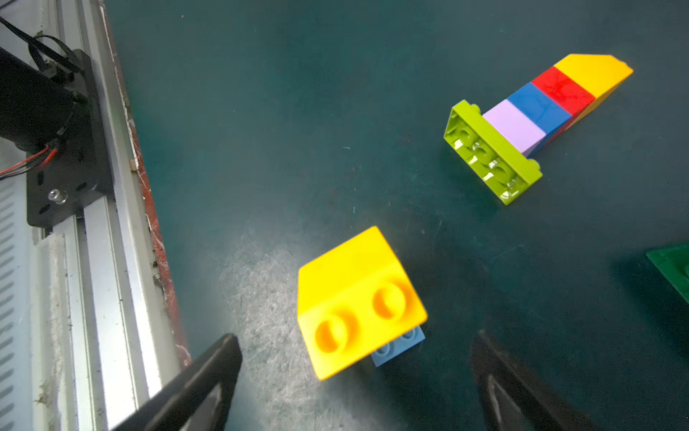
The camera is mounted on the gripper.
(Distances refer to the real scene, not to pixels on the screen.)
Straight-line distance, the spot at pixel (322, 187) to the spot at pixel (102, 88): 274mm.
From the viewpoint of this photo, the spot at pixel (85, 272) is 196mm away.
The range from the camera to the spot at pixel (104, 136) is 236mm.
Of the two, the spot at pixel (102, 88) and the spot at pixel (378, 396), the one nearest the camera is the spot at pixel (378, 396).
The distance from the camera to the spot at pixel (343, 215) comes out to 178mm.
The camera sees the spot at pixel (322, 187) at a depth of 188mm.
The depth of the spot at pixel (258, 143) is 212mm.
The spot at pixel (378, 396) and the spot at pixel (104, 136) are 321mm apart.
